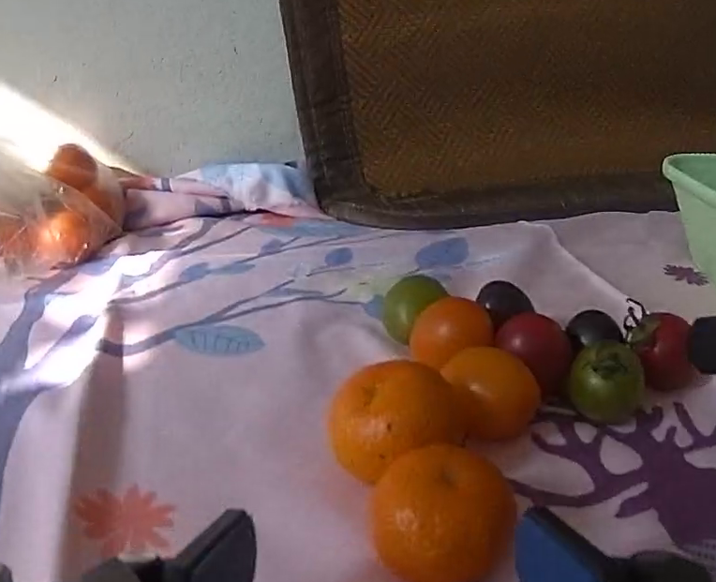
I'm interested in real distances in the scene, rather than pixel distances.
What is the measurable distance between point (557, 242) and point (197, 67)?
26.9cm

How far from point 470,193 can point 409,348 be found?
0.662 feet

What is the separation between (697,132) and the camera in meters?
0.516

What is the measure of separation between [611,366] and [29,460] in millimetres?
202

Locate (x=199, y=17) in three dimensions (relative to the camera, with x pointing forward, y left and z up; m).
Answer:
(0.444, 0.109, 0.188)

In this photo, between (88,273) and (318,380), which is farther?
(88,273)

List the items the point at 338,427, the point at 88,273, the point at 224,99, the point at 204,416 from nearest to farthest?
the point at 338,427 → the point at 204,416 → the point at 88,273 → the point at 224,99

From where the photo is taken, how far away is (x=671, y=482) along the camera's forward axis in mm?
202

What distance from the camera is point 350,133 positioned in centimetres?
48.6

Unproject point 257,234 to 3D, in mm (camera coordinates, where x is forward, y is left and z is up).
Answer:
(423, 61, 35)

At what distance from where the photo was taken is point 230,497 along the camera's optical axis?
0.208 meters

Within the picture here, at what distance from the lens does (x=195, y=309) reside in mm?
327

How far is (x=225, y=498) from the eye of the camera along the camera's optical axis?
0.678ft

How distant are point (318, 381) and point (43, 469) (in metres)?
0.107

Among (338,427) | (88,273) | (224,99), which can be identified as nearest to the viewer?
(338,427)

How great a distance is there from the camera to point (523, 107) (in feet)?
1.606

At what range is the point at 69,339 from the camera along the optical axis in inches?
11.65

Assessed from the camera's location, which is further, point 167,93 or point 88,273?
point 167,93

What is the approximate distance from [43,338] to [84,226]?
12.5 cm

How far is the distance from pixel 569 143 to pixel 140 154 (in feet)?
1.029

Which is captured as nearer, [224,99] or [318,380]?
[318,380]

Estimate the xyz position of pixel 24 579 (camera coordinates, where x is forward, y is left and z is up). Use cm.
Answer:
(17.0, 9.6, -7.9)

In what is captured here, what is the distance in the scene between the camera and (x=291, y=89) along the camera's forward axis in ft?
1.550
